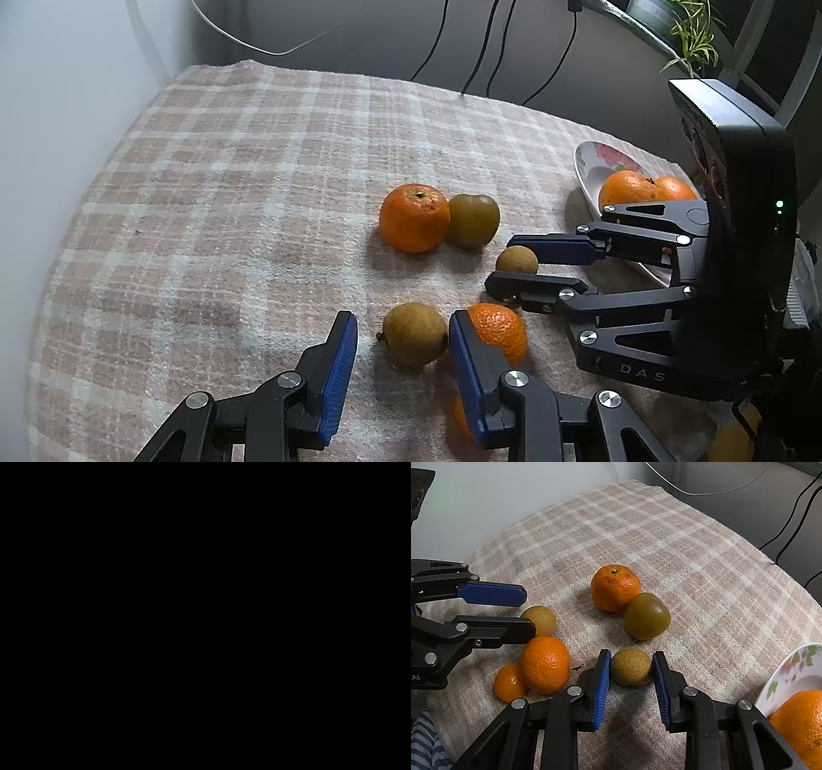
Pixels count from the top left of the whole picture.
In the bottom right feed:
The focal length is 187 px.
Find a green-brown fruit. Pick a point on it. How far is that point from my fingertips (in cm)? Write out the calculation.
Where the fingertips would meet: at (631, 660), depth ≈ 12.9 cm
Green-brown fruit: at (646, 616), depth ≈ 12.2 cm
Forward = object depth − fingertip depth = 12.2 − 12.9 = -0.7 cm
Right of the fingertips ≈ 1.0 cm
Down from the fingertips ≈ -3.2 cm
Total distance = √(forward² + right² + down²) = √((-0.7)² + 1.0² + (-3.2)²) = 3.4 cm
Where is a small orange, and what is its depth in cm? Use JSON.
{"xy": [509, 682], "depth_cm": 9.8}
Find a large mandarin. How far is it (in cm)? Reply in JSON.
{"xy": [615, 588], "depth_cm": 13.2}
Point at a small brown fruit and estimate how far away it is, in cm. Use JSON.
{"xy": [632, 667], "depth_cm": 10.5}
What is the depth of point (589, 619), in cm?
14.8
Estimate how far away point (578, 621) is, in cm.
14.6
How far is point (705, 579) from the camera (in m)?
0.172
